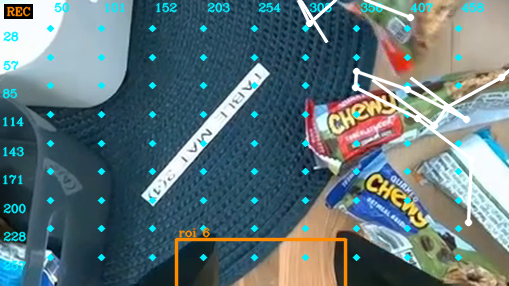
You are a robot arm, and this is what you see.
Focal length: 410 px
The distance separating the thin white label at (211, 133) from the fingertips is 127 mm.
